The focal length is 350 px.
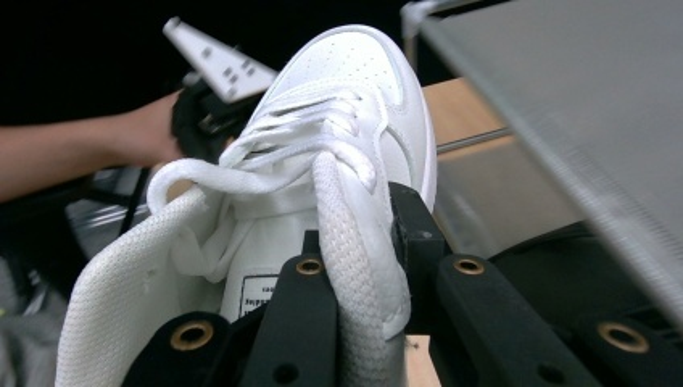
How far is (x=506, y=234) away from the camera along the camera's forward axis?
374mm

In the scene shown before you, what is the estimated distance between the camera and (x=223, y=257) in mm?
106

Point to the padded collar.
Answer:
(355, 321)

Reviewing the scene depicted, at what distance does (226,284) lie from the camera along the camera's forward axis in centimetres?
10.8

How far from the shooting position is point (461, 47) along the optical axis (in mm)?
272

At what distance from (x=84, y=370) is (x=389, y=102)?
0.12m

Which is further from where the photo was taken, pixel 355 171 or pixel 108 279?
pixel 355 171

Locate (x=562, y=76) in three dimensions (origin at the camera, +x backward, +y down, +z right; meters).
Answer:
(-0.238, -0.080, 0.152)

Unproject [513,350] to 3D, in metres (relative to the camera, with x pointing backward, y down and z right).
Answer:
(-0.051, 0.023, 0.025)

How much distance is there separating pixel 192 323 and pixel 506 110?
0.22 metres

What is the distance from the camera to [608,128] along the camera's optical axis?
20.3 cm

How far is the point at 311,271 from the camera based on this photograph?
0.07 meters

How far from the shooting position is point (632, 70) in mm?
233

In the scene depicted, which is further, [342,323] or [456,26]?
[456,26]

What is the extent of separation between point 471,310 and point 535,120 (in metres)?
0.19

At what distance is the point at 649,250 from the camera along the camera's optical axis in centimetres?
15.0

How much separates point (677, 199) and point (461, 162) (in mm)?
282
